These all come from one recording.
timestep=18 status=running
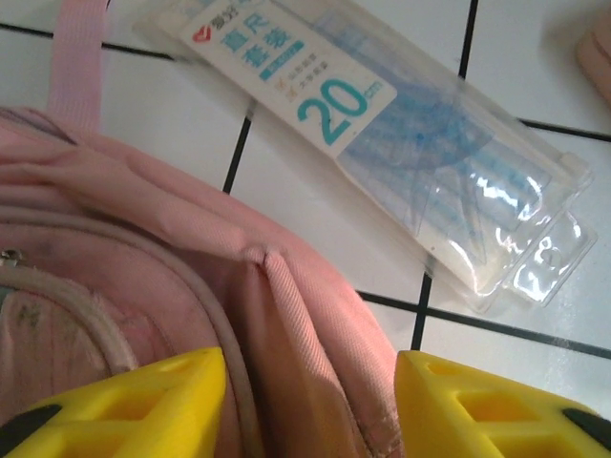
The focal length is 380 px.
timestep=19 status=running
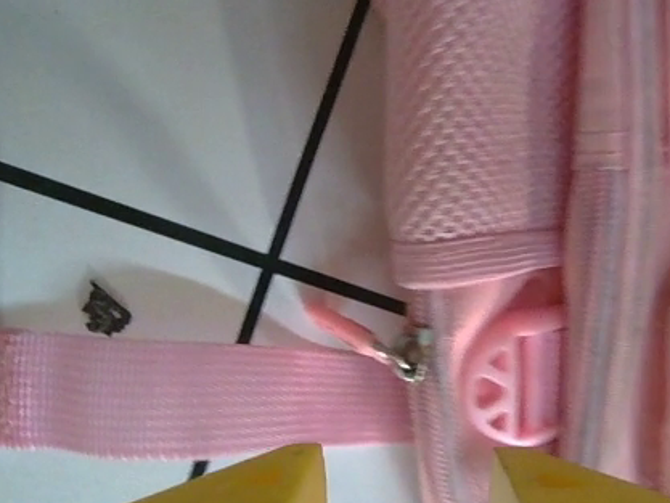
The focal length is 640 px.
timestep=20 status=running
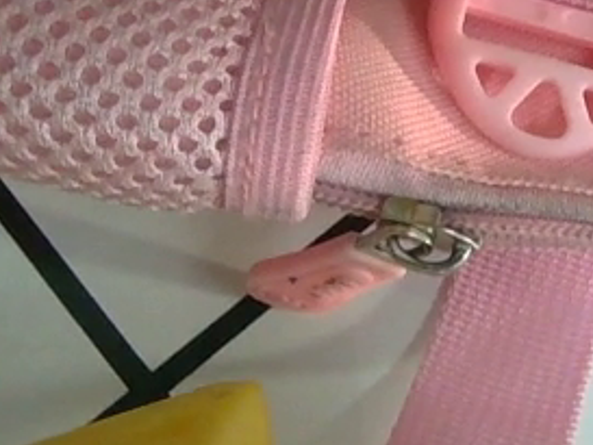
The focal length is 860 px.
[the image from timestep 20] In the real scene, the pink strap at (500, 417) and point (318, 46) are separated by 6 cm, point to point.
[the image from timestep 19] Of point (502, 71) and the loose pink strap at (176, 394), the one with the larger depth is the loose pink strap at (176, 394).
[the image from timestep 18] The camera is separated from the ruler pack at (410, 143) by 18 cm.
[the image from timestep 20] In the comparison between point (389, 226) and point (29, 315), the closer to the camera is point (389, 226).
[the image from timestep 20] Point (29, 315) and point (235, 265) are 3 cm apart.
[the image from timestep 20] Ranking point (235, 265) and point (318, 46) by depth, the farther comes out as point (235, 265).
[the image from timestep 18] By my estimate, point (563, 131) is 18 cm from the camera.
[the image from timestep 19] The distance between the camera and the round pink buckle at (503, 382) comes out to 15 cm.
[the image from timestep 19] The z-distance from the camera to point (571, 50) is 14 cm.
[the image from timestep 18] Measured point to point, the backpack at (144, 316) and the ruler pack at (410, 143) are 14 cm apart.
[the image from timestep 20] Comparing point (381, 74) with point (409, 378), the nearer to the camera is point (381, 74).
